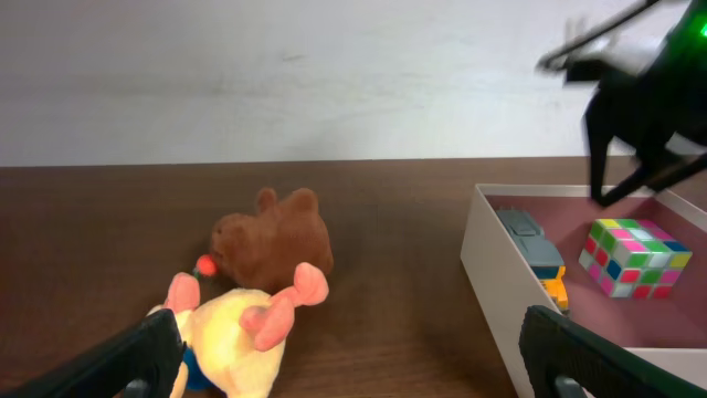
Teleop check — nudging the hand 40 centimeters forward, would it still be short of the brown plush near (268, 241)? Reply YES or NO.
NO.
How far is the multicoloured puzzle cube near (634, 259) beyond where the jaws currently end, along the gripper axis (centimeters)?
19.6 centimeters.
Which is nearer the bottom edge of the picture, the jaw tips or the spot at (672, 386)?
The spot at (672, 386).
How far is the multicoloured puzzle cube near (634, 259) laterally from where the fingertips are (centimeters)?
Right: 25.5 centimeters.
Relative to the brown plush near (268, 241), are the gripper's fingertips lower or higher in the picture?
Lower.
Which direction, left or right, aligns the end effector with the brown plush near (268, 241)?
Left.
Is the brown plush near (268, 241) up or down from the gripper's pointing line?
Down.
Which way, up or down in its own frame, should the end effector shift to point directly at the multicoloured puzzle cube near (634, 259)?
Down.
